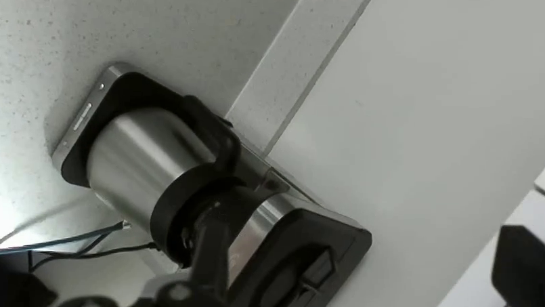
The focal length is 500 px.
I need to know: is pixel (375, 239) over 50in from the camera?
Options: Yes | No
No
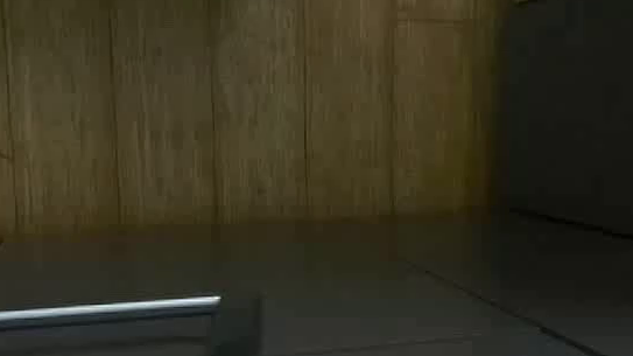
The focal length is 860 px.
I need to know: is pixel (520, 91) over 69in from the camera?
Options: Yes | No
No
